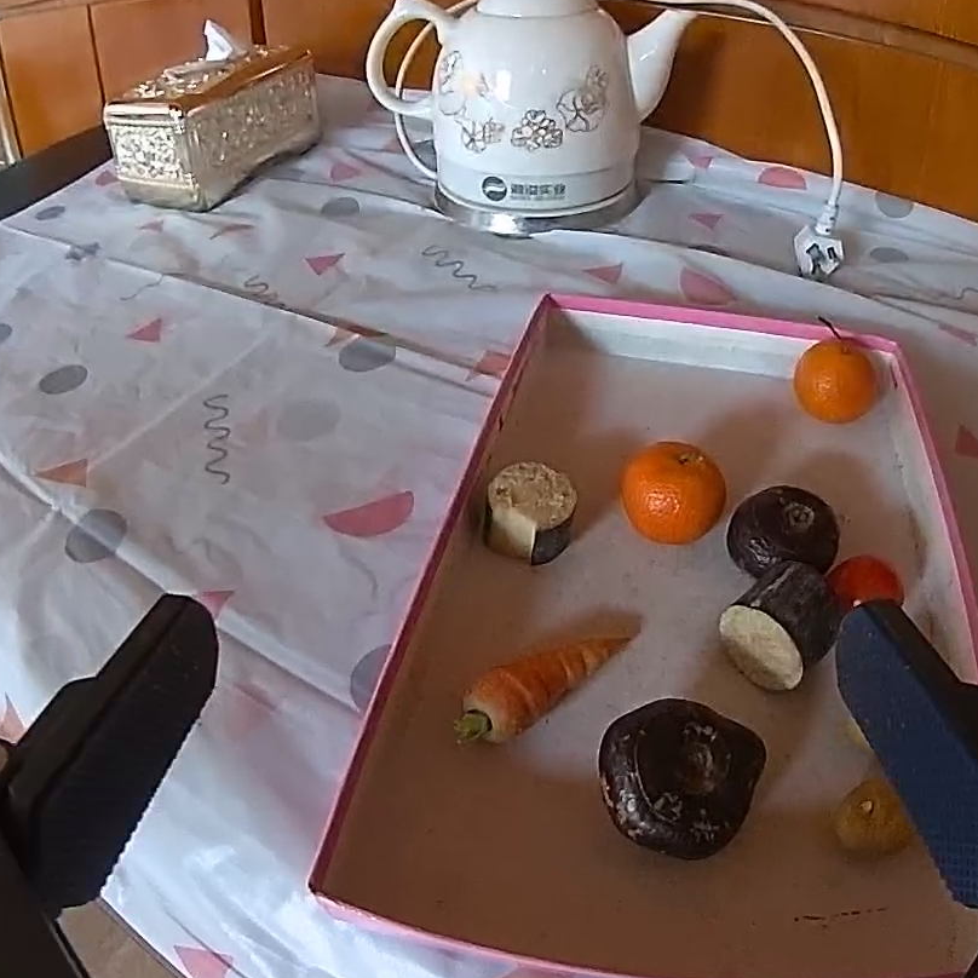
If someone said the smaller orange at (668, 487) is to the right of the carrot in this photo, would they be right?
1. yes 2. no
1
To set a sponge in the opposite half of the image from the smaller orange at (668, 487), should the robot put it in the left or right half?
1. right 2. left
2
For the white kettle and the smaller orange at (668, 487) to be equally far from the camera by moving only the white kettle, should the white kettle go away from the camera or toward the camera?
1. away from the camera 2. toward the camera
2
